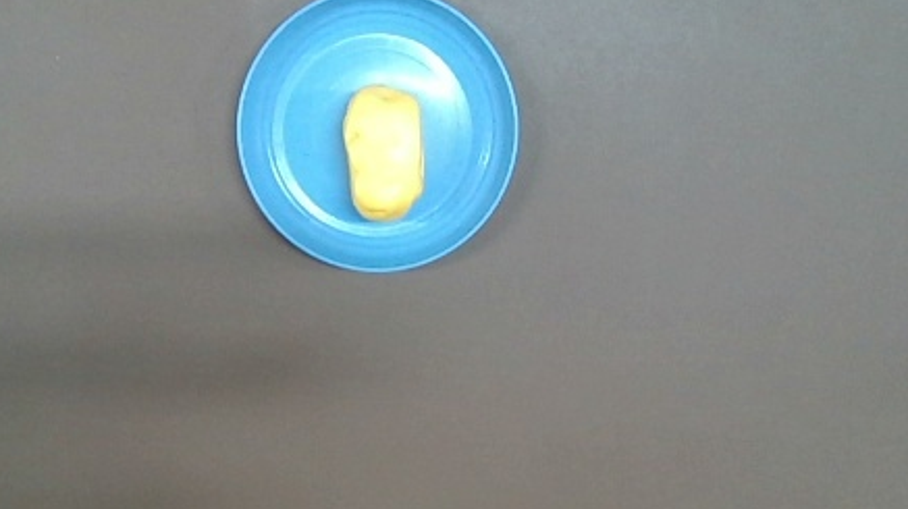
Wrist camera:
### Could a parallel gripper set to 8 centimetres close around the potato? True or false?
true

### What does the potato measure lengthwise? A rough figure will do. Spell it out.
nine centimetres

